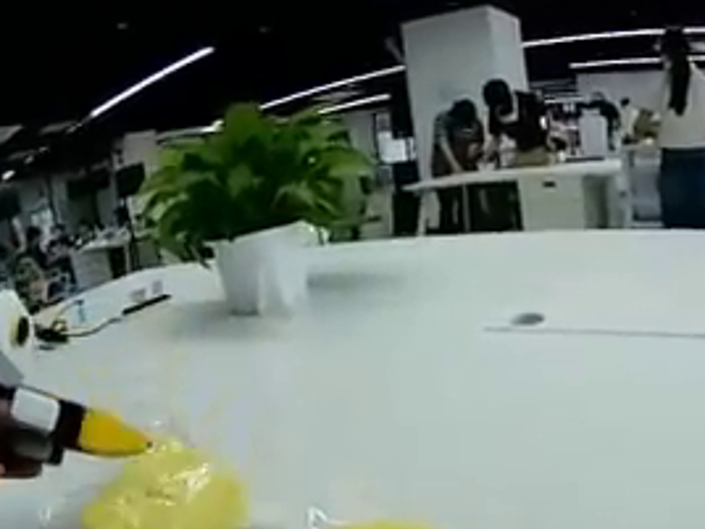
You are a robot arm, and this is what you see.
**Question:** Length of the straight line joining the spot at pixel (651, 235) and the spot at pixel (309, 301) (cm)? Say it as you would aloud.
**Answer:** sixty-four centimetres

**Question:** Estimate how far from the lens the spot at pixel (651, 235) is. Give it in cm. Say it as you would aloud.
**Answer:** ninety-four centimetres

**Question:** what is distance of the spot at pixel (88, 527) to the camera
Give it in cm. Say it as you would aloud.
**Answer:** thirty centimetres

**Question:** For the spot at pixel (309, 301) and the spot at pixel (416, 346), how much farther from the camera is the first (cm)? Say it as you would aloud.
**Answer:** thirty centimetres

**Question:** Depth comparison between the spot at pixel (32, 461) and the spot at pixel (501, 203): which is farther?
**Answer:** the spot at pixel (501, 203)

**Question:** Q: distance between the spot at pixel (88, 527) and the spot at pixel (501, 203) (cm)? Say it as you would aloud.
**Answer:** three hundred seventy-two centimetres

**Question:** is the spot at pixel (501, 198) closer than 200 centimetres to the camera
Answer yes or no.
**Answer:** no

